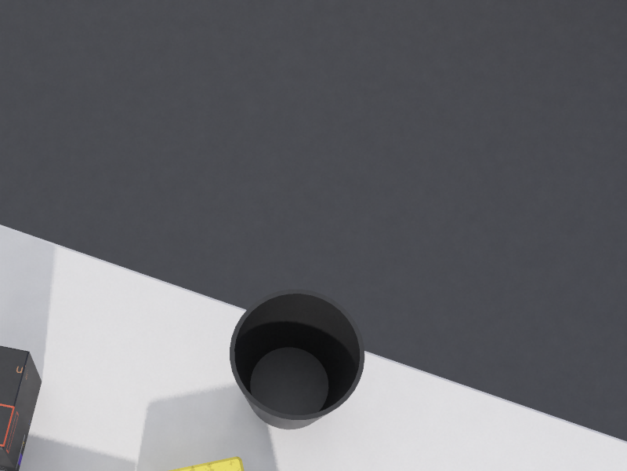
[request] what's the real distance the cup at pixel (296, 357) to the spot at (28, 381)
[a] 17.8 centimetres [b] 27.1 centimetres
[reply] a
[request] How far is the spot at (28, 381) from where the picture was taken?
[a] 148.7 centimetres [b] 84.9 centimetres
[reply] b
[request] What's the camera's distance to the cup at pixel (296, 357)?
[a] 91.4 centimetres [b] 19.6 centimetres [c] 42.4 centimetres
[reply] a
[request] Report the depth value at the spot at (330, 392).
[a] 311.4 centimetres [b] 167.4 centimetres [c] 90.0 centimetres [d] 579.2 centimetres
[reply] c
